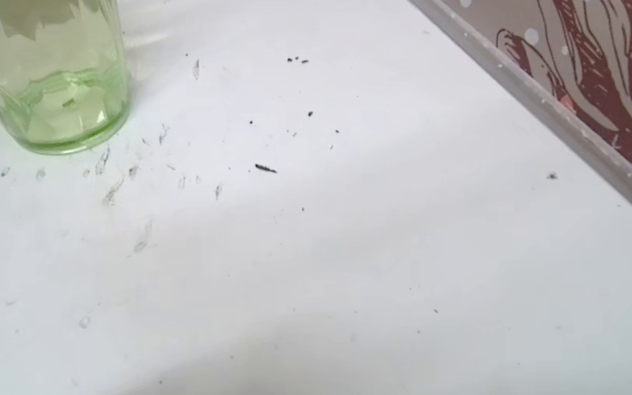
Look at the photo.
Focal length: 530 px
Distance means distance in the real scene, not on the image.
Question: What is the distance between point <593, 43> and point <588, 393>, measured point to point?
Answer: 21.5 centimeters.

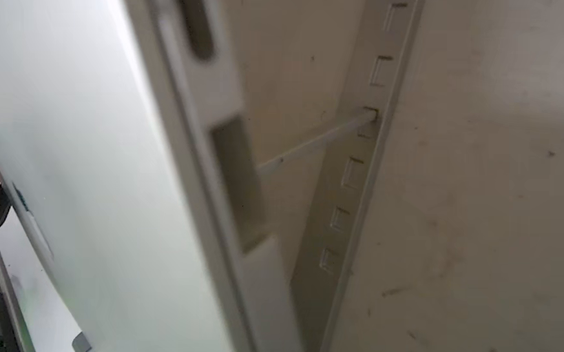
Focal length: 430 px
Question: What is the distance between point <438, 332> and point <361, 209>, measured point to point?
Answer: 4.3 centimeters.

